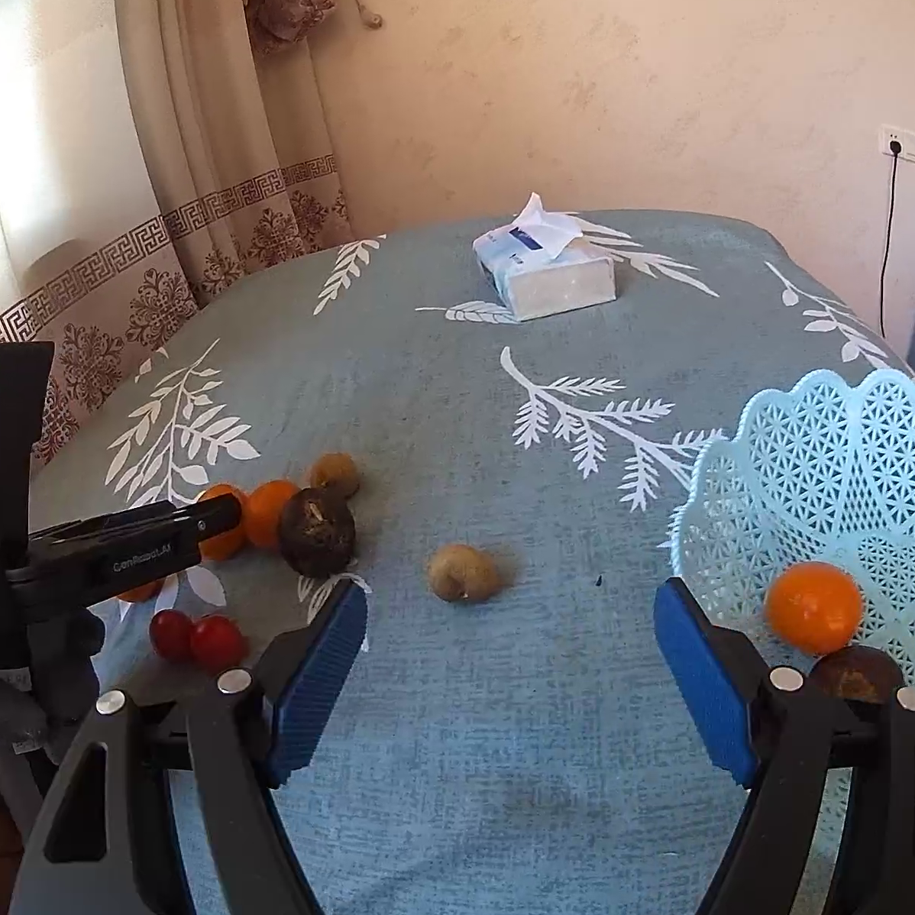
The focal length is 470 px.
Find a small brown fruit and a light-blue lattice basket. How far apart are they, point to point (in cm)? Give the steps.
Small brown fruit: pixel (462, 572), depth: about 18.4 cm
Light-blue lattice basket: pixel (882, 479), depth: about 17.6 cm
Offset across the image: about 20.5 cm
Depth offset = 18.4 - 17.6 = 0.8 cm
Straight-line distance = sqrt(offset across the image^2 + depth offset^2) = sqrt(20.5^2 + 0.8^2) = 20.5 cm
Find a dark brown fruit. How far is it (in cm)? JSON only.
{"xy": [318, 524], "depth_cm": 20.4}
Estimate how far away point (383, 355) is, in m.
0.359
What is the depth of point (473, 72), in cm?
80.2
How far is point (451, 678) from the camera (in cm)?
17.0
